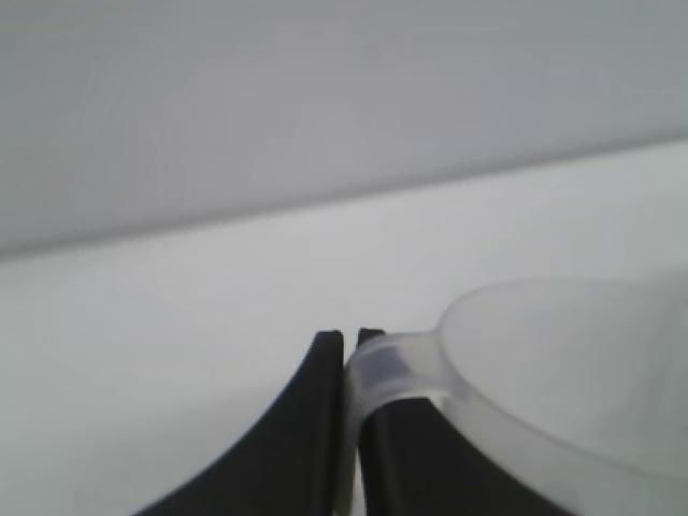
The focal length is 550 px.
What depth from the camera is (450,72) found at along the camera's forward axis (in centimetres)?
32.7

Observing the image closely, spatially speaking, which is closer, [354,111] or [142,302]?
[142,302]

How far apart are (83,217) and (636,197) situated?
1.009 ft

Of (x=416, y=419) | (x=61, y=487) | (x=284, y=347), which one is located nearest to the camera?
(x=416, y=419)

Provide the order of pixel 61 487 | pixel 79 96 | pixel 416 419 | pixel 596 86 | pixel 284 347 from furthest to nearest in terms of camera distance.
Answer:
pixel 596 86, pixel 79 96, pixel 284 347, pixel 61 487, pixel 416 419

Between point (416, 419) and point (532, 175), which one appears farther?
point (532, 175)

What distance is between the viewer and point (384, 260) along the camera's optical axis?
0.882 feet

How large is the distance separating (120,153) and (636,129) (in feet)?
1.09

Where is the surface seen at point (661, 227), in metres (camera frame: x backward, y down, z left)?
(-0.281, -0.008, -0.156)

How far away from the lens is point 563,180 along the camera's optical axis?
0.33 meters

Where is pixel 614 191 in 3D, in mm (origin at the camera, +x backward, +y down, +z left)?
(-312, -29, -147)

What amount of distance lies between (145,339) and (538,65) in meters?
0.27

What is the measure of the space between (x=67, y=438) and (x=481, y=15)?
28.3 cm

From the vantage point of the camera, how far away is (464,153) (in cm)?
36.9

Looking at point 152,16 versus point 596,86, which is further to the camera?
point 596,86

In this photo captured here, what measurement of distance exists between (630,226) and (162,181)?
9.89 inches

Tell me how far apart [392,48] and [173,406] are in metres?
0.21

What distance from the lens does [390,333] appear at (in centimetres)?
22.8

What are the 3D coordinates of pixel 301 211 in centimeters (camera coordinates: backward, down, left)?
(-31.0, -1.8, 2.8)

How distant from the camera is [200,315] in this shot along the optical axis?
0.795 ft

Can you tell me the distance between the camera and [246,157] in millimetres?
321

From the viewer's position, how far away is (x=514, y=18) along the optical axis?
0.32 meters

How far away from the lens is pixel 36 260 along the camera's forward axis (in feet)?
0.92
